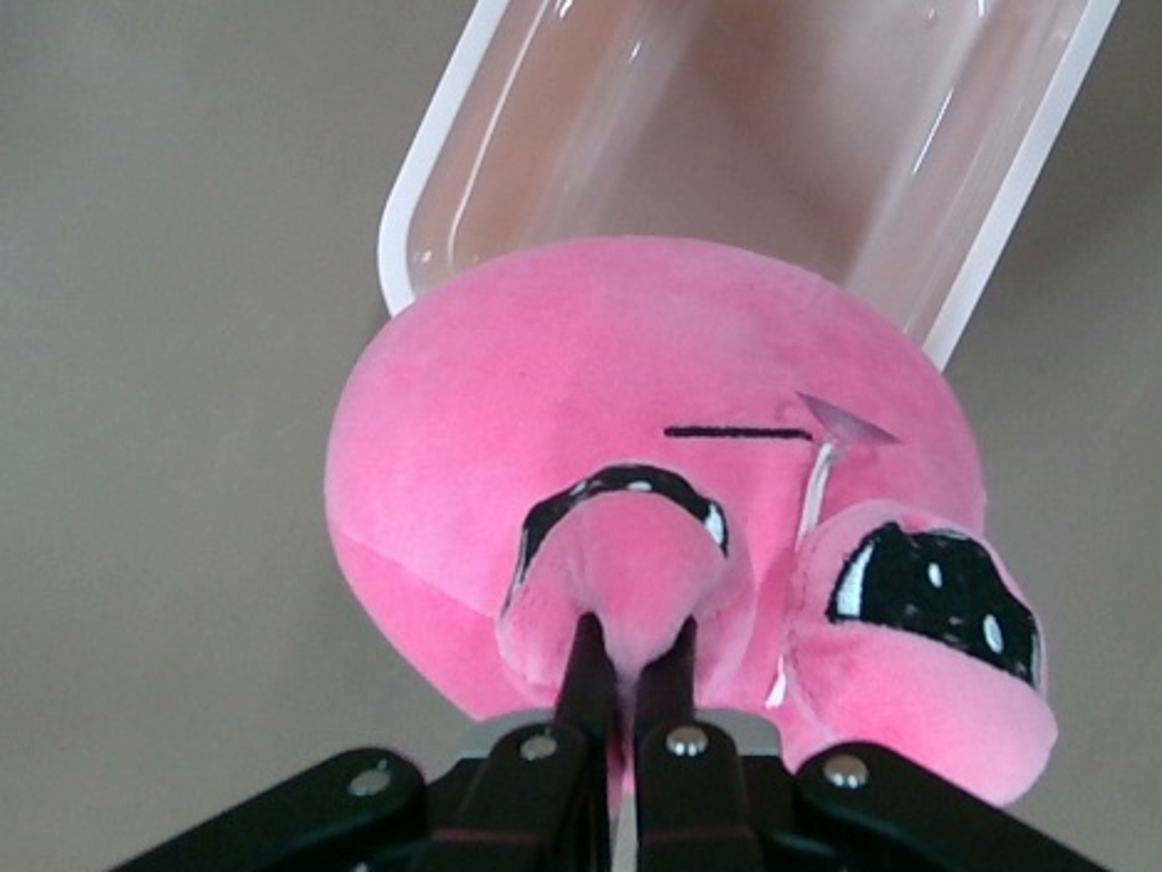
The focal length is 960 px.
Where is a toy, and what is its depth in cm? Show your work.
Position in the image: (647, 432)
Edges: (334, 437), (984, 543)
Apparent size = √((984 − 334)² + (543 − 437)²) = 659 px
Physical size ≈ 15.7 cm
Depth = focal length × physical size ÷ apparent size = 960 × 15.7 ÷ 659 = 22.9 cm
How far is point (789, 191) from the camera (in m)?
0.52
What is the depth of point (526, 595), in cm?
17.4
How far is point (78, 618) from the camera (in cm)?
55.0
